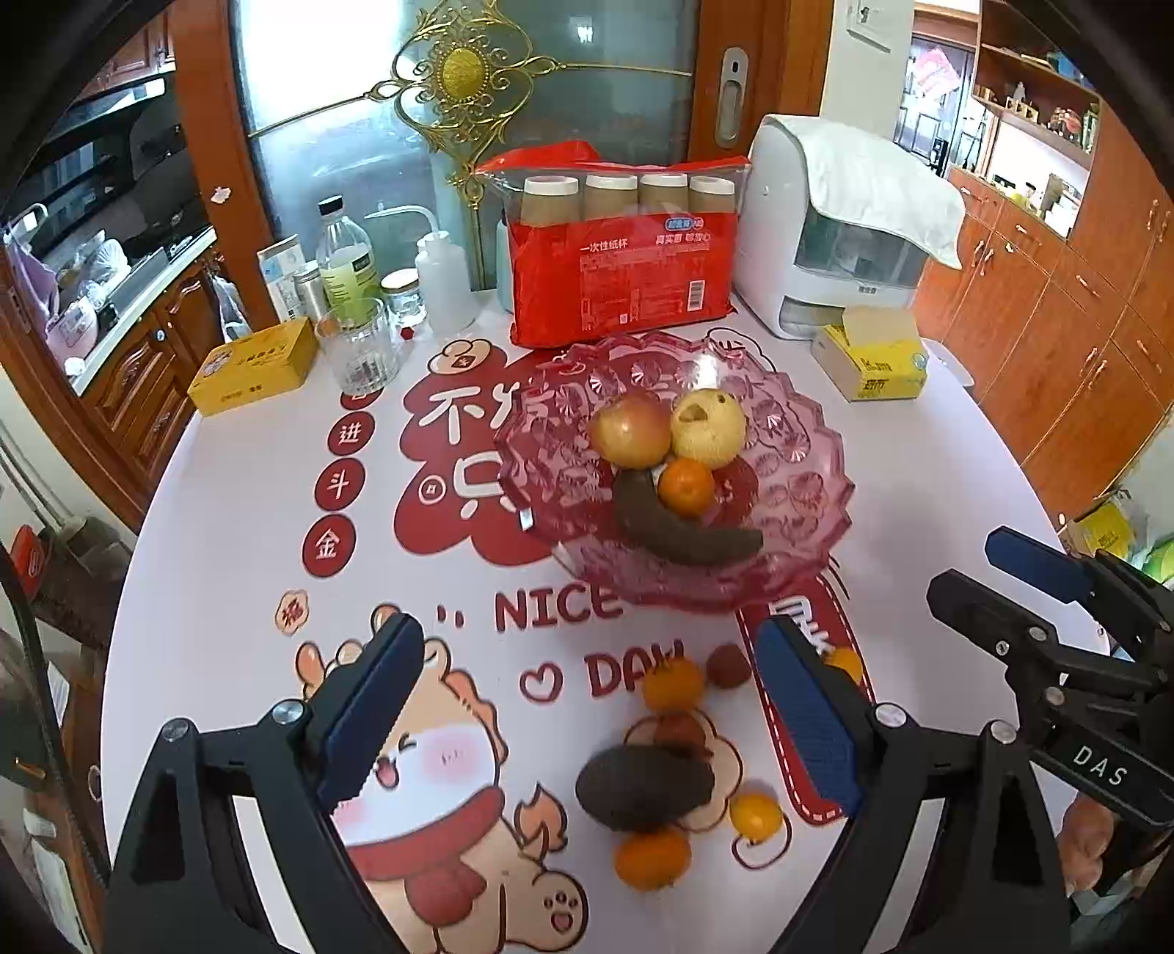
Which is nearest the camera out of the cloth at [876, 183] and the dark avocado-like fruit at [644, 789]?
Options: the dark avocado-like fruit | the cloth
the dark avocado-like fruit
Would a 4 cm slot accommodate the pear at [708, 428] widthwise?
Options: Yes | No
No
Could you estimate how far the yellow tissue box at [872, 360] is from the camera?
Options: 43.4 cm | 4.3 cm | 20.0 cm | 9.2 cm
43.4 cm
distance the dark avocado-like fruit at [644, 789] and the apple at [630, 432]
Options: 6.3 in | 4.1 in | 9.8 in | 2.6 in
9.8 in
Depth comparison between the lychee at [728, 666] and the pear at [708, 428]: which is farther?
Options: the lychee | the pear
the pear
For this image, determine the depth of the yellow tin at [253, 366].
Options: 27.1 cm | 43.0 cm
43.0 cm
